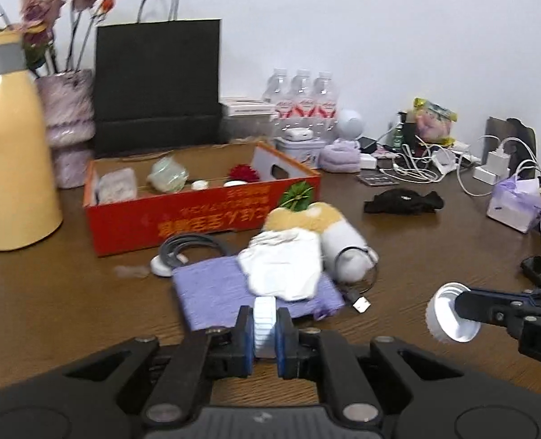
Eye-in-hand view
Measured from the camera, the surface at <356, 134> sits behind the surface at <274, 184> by 38.4 cm.
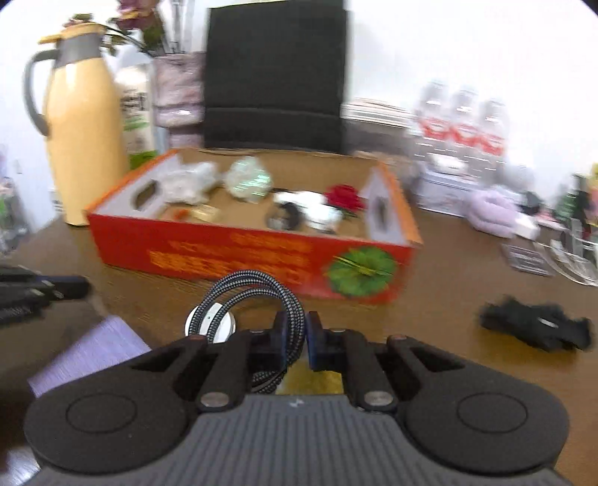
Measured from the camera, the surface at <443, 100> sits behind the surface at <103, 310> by 18.8 cm.
